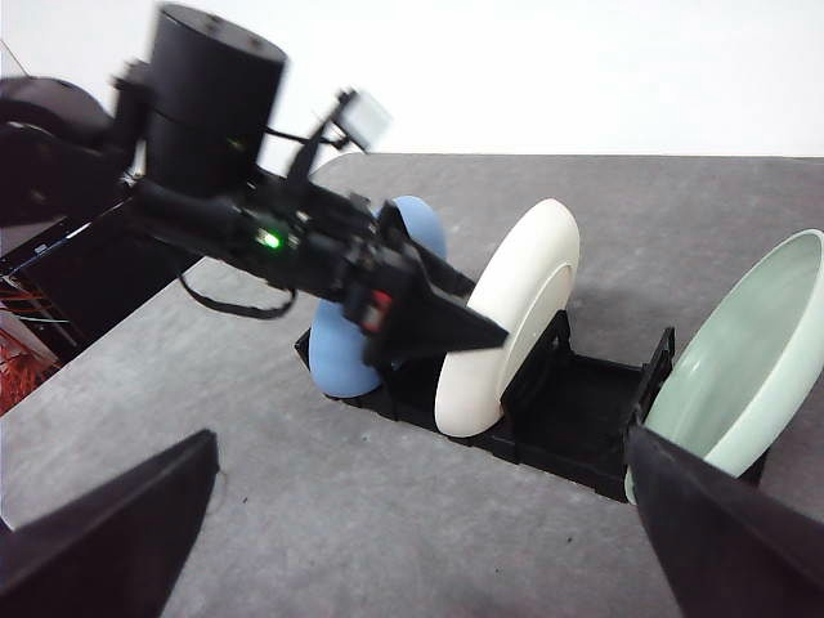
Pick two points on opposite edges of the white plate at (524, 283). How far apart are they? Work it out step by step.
Physical size: about 17.7 cm
Edges: (441, 431), (568, 211)
Size in the image = sqrt((568 - 441)^2 + (431 - 211)^2) = 254 px
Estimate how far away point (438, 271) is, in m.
0.44
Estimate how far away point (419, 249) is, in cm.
42.7
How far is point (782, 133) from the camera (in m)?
0.66
